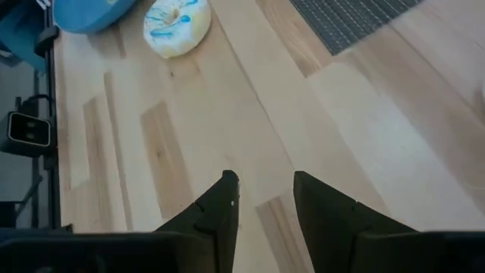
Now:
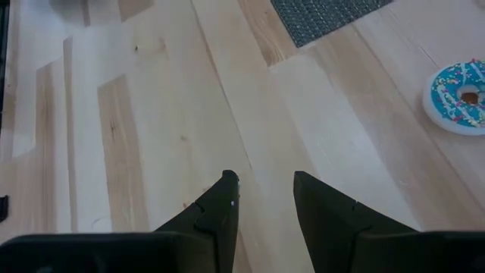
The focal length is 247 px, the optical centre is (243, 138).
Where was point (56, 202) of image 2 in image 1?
[115, 228]
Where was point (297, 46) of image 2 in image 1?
[333, 54]
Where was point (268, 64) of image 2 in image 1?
[305, 76]
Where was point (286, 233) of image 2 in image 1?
hidden
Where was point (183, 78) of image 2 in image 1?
[221, 98]
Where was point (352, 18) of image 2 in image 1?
[388, 18]
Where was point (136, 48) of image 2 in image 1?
[172, 74]
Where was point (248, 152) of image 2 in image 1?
[297, 166]
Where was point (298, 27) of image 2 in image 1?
[331, 35]
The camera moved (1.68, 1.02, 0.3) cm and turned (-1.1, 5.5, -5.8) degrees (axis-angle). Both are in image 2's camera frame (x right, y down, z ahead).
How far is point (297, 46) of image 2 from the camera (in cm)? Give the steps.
Same point in image 1: (333, 54)
Lens distortion: small
Without the rotation = (333, 54) rotated by (1.1, -5.5, 5.8) degrees = (315, 60)
Shift in x = 315 − 297 = 18 px
Pixels from centre = 315 − 243 = 72 px
Depth = (focal length × move right − pixels from centre × move ahead) ÷ shift = (247 × 1.68 − 72 × 0.3) ÷ 18 = (414.96 − 21.6) ÷ 18 = 393.36 ÷ 18 = 21.9 cm
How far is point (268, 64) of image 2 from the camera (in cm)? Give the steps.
Same point in image 1: (305, 76)
Lens distortion: small
Without the rotation = (305, 76) rotated by (1.1, -5.5, 5.8) degrees = (287, 78)
Shift in x = 287 − 268 = 19 px
Pixels from centre = 287 − 243 = 44 px
Depth = (focal length × move right − pixels from centre × move ahead) ÷ shift = (247 × 1.68 − 44 × 0.3) ÷ 19 = (414.96 − 13.2) ÷ 19 = 401.76 ÷ 19 = 21.1 cm
